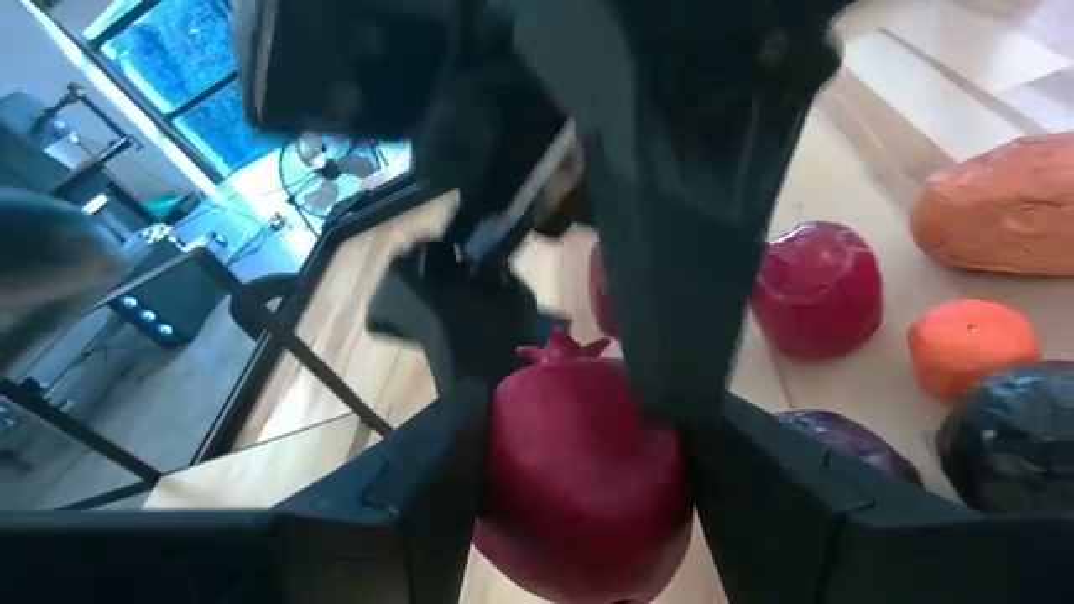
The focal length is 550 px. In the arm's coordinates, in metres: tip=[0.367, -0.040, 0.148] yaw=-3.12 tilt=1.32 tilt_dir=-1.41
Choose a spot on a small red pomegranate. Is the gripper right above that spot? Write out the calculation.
Small red pomegranate: pixel (588, 510)
Where the gripper would land: (590, 402)
Offset right in the picture ≈ -0.001 m
Offset up in the picture ≈ -0.027 m
Picture right, in the arm's axes = (cos(yaw), sin(yaw)) = (cos(-3.12), sin(-3.12)) = (-1.000, -0.022)
Picture up, in the arm's axes = (-sin(yaw), cos(yaw)) = (0.022, -1.000)
Move = offset right * picture right + offset up * picture up = -0.001 * (-1.000, -0.022) + (-0.027) * (0.022, -1.000) = (0.000, 0.027) m
Target = tip + move = (0.367, -0.040) + (0.000, 0.027) = (0.367, -0.013) m
Length of the move = sqrt(0.000^2 + 0.027^2) = 0.027 m
Lined up (within 0.02 m)? 0.027 >= 0.02, so no
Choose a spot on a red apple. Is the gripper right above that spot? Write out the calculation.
Red apple: pixel (818, 291)
Where the gripper would land: (590, 402)
Offset right in the picture ≈ 0.075 m
Offset up in the picture ≈ 0.126 m
Picture right, in the arm's axes = (cos(yaw), sin(yaw)) = (cos(-3.12), sin(-3.12)) = (-1.000, -0.022)
Picture up, in the arm's axes = (-sin(yaw), cos(yaw)) = (0.022, -1.000)
Move = offset right * picture right + offset up * picture up = 0.075 * (-1.000, -0.022) + 0.126 * (0.022, -1.000) = (-0.072, -0.128) m
Target = tip + move = (0.367, -0.040) + (-0.072, -0.128) = (0.295, -0.168) m
Length of the move = sqrt((-0.072)^2 + (-0.128)^2) = 0.147 m
Lined up (within 0.02 m)? 0.147 >= 0.02, so no
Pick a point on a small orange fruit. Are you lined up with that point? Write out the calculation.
Small orange fruit: pixel (970, 338)
Where the gripper would land: (590, 402)
Offset right in the picture ≈ 0.115 m
Offset up in the picture ≈ 0.088 m
Picture right, in the arm's axes = (cos(yaw), sin(yaw)) = (cos(-3.12), sin(-3.12)) = (-1.000, -0.022)
Picture up, in the arm's axes = (-sin(yaw), cos(yaw)) = (0.022, -1.000)
Move = offset right * picture right + offset up * picture up = 0.115 * (-1.000, -0.022) + 0.088 * (0.022, -1.000) = (-0.113, -0.091) m
Target = tip + move = (0.367, -0.040) + (-0.113, -0.091) = (0.254, -0.131) m
Length of the move = sqrt((-0.113)^2 + (-0.091)^2) = 0.145 m
Lined up (within 0.02 m)? 0.145 >= 0.02, so no
